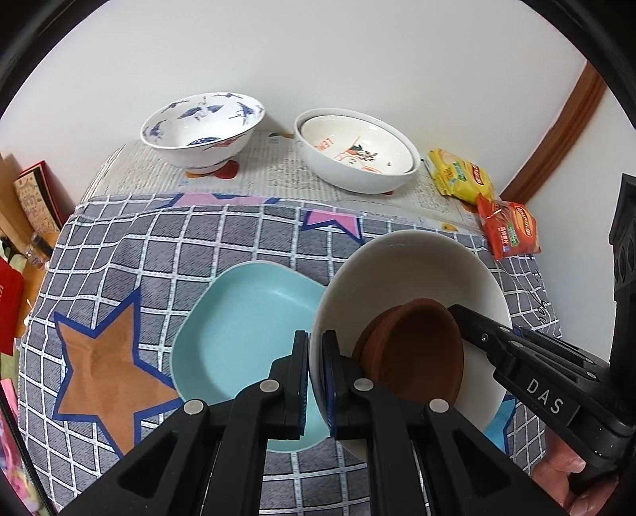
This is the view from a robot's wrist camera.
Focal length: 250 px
Which of the light blue plate near (246, 325) or the blue-and-white bowl near (202, 127) is the shorter distance from the camera?
Answer:
The light blue plate is the nearer one.
quick q: the white bowl near (409, 278) under 0.22 m from the cam? True or false?
Answer:
true
How far does the point at (322, 351) lie from the point of view of this shot?
Answer:
Depth: 0.099 m.
How far does the point at (137, 347) lie from the point of view of this shot?
Answer:
About 0.184 m.
